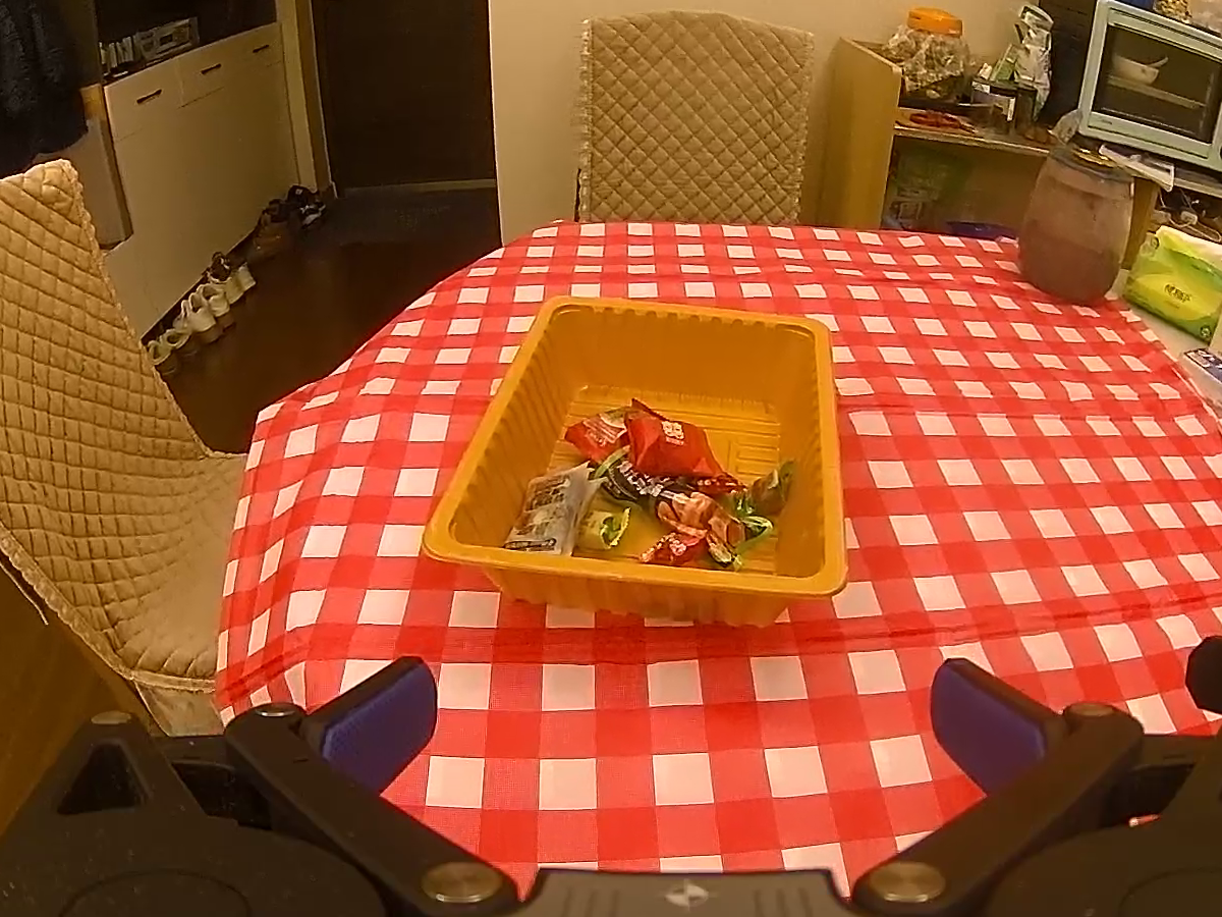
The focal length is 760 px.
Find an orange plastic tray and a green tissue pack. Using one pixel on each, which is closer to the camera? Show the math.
Orange plastic tray: pixel (753, 379), depth: about 57.8 cm
Green tissue pack: pixel (1182, 274), depth: about 75.1 cm
Comparison: 57.8 < 75.1
Closer to the camera: orange plastic tray
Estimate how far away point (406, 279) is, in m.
2.41
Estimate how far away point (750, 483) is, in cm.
51.5
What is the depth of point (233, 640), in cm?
44.5
